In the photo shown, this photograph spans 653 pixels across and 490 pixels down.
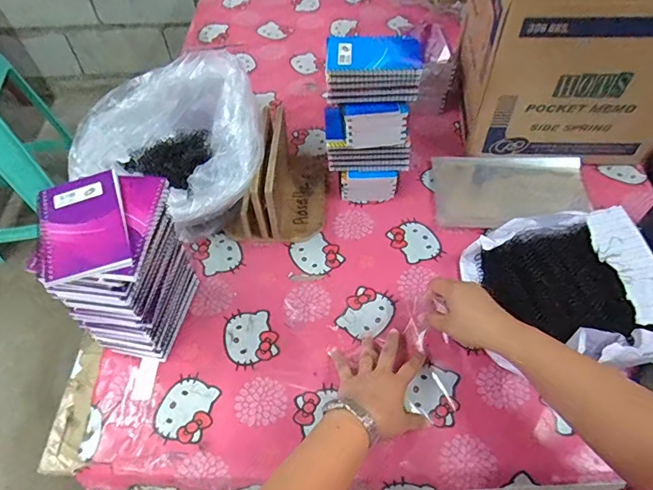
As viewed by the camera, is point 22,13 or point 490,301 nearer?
point 490,301

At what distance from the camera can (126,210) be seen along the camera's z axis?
491 mm

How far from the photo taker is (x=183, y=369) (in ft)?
2.018

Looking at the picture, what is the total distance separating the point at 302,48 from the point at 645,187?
751mm

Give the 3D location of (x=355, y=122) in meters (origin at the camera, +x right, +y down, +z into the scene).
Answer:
(0.043, -0.182, 0.668)

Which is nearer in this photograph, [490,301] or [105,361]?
[490,301]

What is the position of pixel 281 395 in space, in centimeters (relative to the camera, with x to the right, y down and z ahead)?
(-5.9, 20.0, 59.5)

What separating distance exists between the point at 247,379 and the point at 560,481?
406mm

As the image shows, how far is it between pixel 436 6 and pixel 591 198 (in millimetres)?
600

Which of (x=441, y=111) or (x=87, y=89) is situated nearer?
(x=441, y=111)

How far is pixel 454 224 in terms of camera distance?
2.469ft

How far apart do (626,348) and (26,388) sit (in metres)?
1.440

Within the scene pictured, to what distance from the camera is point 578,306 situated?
60.5 centimetres

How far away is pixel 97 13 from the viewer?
5.684 ft

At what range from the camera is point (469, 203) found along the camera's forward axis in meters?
0.795

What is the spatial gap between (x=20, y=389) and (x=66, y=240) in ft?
3.566

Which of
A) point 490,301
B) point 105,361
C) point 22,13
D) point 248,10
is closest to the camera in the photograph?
point 490,301

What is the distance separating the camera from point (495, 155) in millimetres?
810

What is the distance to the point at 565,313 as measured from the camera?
61.2 cm

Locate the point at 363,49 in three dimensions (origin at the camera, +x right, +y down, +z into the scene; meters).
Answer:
(0.054, -0.282, 0.645)

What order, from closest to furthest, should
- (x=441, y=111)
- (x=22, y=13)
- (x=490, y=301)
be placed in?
(x=490, y=301) → (x=441, y=111) → (x=22, y=13)

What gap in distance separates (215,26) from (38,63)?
1221mm

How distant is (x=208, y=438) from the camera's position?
564 millimetres
